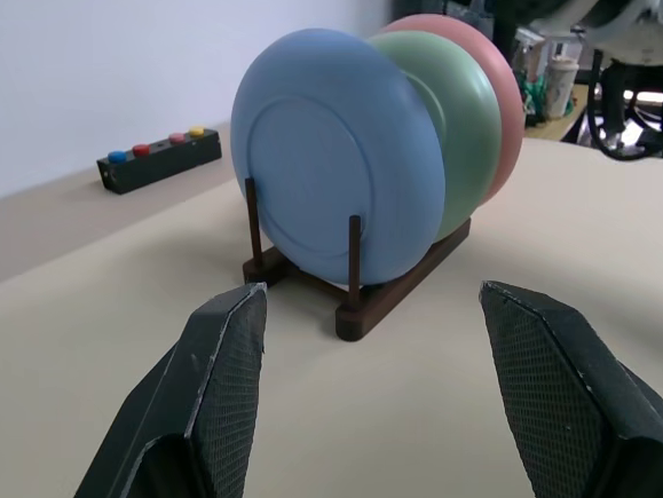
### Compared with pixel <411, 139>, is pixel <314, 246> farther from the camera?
Yes

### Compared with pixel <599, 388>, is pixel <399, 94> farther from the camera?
Yes

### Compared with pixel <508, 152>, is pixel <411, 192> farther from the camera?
No

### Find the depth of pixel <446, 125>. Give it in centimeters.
29.3 cm

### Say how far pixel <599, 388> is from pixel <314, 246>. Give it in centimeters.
26.3 cm

